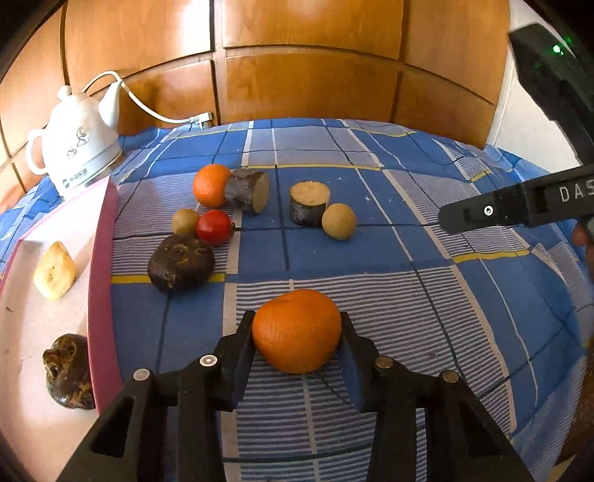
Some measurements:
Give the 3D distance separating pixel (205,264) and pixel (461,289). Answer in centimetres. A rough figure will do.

~18cm

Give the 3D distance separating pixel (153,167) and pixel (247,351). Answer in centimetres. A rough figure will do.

~28cm

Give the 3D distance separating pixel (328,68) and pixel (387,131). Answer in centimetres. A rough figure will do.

~18cm

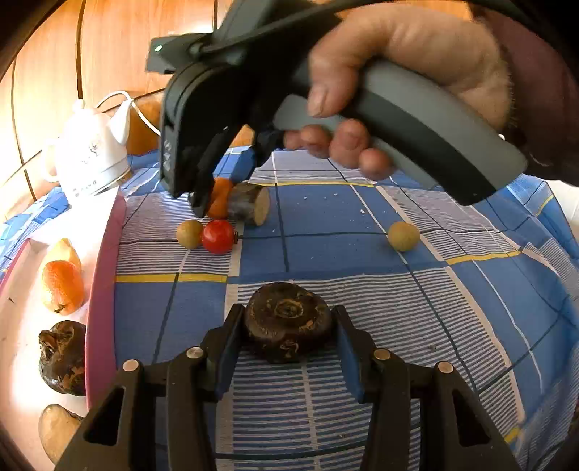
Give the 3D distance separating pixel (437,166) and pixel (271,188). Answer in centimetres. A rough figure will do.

~21cm

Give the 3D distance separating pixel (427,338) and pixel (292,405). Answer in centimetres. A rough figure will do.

~9cm

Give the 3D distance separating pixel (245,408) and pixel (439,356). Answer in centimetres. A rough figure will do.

~11cm

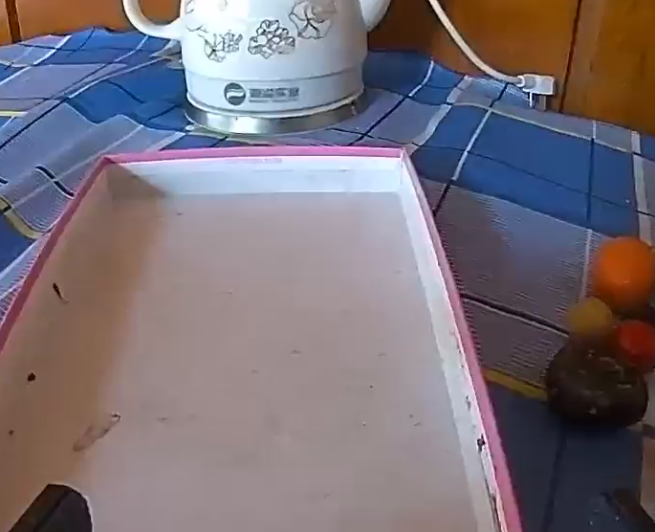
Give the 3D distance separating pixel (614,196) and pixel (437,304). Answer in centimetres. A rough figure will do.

~22cm

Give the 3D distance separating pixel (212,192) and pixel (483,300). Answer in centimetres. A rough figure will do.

~17cm

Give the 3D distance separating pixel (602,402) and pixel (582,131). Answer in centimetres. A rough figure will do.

~34cm

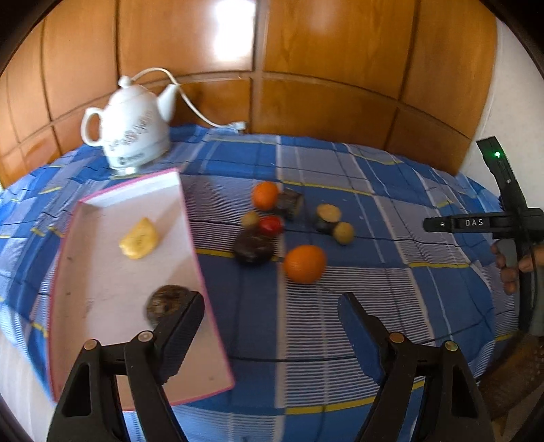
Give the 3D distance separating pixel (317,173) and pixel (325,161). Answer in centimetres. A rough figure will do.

~6cm

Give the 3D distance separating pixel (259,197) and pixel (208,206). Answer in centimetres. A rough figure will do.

~7cm

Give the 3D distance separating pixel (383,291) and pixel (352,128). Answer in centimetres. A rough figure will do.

~45cm

